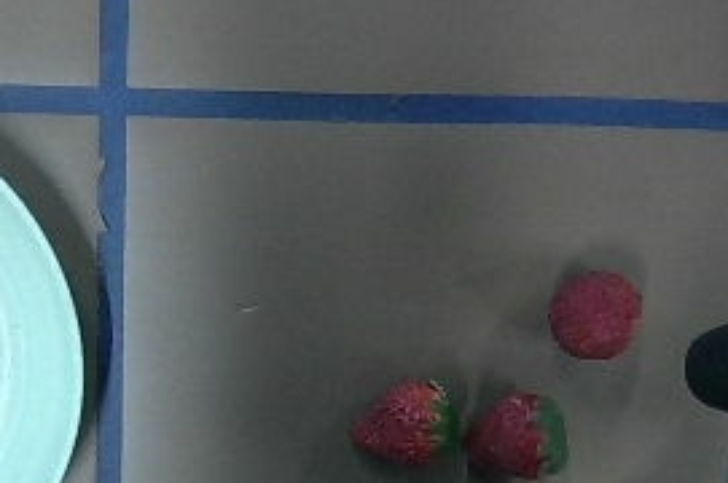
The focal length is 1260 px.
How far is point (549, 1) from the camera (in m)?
0.428
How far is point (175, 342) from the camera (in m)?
0.456
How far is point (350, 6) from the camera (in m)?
0.428
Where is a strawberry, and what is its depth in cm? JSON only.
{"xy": [409, 425], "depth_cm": 43.6}
